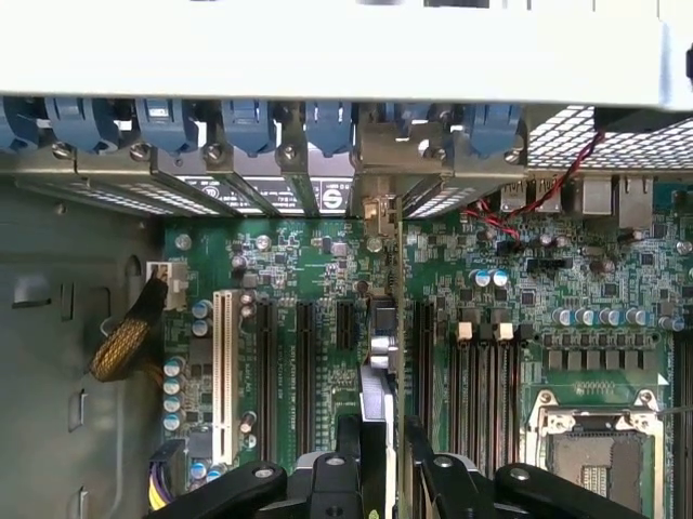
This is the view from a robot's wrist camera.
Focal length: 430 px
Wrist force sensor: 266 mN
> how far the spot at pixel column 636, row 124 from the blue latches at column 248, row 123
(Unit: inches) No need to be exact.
about 4 inches
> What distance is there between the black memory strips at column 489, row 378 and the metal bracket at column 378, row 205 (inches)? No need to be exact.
about 4 inches
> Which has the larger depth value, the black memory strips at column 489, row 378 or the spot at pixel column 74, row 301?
the black memory strips at column 489, row 378
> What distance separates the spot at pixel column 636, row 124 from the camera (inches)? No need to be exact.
about 4 inches
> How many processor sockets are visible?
Just one
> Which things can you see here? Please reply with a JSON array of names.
["green circuit board", "blue plastic latches", "metal computer case", "processor socket", "expansion slots", "capacitors", "braided cable bundle", "red and black wires", "black gripper"]
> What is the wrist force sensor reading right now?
266 mN
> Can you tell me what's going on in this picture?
A black gripper is reaching into an open metal computer case, over a green motherboard with slots, wires and a row of blue latches.
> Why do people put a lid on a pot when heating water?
A lid traps heat and steam, so the water boils faster.
